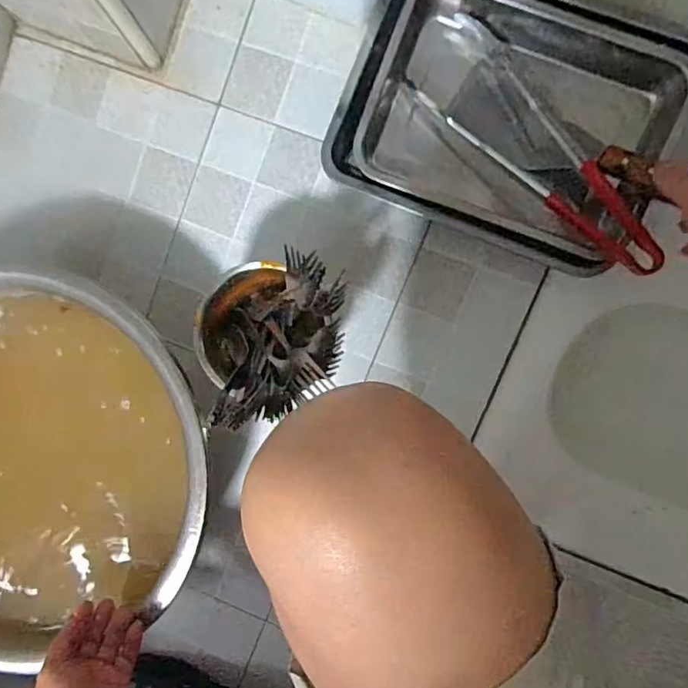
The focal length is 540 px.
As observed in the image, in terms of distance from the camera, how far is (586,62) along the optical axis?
643 mm

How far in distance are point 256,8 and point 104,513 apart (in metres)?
0.66

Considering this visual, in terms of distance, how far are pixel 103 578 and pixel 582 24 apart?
2.733 feet

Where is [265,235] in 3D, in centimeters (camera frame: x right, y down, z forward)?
(-10.6, -12.9, 70.9)

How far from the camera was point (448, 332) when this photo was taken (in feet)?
2.33

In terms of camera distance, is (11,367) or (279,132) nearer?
(11,367)

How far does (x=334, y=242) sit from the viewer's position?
2.289ft

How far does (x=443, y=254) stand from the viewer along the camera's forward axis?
2.307 feet

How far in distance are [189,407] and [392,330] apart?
0.923 feet

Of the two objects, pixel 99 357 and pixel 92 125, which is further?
pixel 92 125

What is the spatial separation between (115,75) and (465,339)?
557 mm

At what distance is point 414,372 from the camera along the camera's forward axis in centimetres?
70.8

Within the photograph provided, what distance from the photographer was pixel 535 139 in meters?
0.65

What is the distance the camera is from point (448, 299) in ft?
2.32

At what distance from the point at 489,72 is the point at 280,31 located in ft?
0.83

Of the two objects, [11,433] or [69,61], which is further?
[69,61]

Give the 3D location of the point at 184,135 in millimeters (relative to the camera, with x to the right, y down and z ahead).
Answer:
(-208, -253, 714)

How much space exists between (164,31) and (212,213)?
21.7 cm

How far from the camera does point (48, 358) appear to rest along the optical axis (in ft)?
1.98

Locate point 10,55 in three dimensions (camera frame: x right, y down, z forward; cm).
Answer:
(-43.1, -35.9, 71.3)

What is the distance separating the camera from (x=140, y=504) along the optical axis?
694 millimetres
